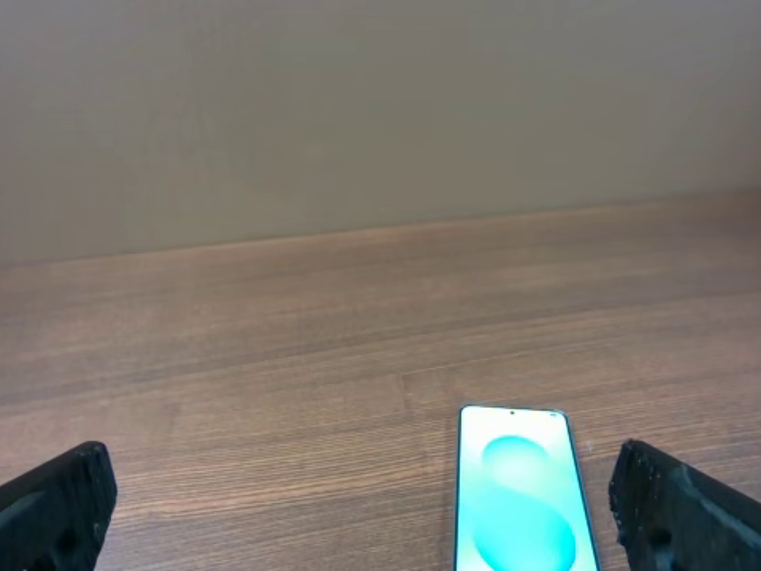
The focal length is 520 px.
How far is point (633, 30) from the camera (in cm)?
57.2
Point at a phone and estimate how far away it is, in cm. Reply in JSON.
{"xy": [522, 528], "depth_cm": 26.5}
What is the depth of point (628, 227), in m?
0.606
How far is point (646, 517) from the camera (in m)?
0.085
